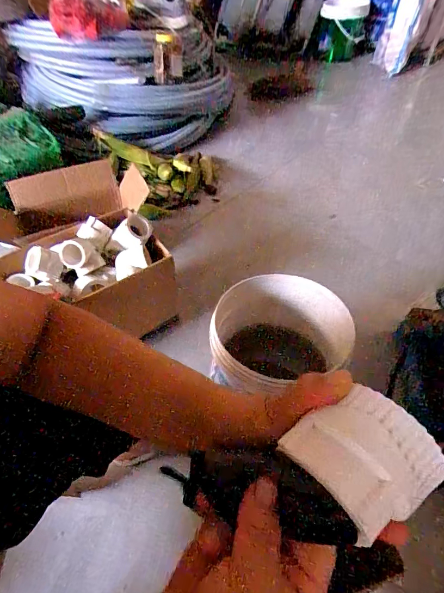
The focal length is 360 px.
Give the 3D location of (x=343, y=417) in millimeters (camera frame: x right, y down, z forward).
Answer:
(63, 65, 190)

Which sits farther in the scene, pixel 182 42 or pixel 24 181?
pixel 182 42

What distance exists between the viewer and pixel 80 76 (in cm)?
160.1

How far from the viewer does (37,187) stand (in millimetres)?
1164

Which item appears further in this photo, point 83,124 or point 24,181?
point 83,124

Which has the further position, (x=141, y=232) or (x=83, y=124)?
(x=83, y=124)

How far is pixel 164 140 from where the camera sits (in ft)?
5.94

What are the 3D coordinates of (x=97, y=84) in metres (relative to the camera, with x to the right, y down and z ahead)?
(-0.551, -0.905, 1.622)

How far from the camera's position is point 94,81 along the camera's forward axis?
1.61 meters

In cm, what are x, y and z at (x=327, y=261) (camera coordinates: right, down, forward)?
(38.9, -12.3, 142.6)

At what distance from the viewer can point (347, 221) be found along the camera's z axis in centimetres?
146.2

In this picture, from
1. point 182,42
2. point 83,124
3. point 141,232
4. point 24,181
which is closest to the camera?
point 141,232

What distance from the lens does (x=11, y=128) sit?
1408 millimetres

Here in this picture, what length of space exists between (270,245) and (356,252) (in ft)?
1.06

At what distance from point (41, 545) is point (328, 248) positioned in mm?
1291

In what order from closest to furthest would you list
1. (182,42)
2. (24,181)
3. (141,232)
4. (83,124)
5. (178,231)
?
(141,232) → (24,181) → (178,231) → (83,124) → (182,42)

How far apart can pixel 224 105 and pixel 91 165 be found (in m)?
0.82

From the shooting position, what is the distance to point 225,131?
178.2 centimetres

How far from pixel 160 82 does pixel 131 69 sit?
0.489 feet

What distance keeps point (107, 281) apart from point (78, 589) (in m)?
0.65

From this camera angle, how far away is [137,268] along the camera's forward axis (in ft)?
2.82

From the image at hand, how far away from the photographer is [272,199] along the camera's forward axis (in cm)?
156.1

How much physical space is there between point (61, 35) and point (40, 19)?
11.6 centimetres
